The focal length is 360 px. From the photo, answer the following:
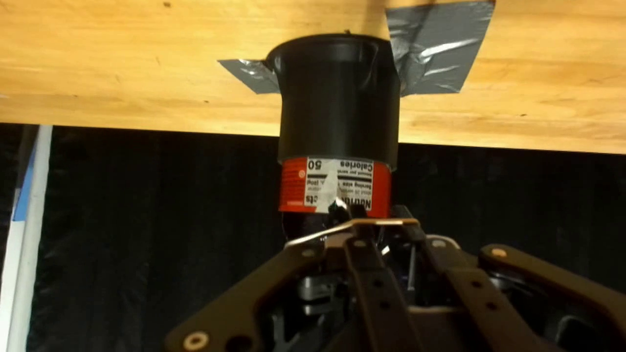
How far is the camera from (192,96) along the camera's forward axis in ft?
1.105

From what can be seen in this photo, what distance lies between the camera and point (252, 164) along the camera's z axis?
75.6 cm

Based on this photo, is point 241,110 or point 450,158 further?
point 450,158

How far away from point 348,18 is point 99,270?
2.722 feet

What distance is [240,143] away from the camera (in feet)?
2.488

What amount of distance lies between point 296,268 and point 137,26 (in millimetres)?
175

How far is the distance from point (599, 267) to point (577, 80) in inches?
25.16

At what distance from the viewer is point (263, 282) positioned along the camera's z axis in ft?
0.340

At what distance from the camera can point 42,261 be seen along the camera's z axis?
80.3 centimetres

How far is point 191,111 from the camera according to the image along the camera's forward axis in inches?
15.63

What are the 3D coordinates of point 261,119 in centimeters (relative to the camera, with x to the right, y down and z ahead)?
(-6.1, -6.8, 41.2)

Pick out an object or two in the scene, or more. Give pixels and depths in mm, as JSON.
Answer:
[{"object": "cup", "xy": [337, 108], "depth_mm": 209}]

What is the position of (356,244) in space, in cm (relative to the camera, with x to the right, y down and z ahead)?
(1.5, 2.3, 12.6)

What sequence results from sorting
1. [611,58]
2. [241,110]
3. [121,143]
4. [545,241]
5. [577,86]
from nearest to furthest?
1. [611,58]
2. [577,86]
3. [241,110]
4. [545,241]
5. [121,143]

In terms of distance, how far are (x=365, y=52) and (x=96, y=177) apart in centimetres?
78.8

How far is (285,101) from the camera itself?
0.227 metres

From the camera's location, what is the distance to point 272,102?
342mm

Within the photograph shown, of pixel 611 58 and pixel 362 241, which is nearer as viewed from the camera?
pixel 362 241
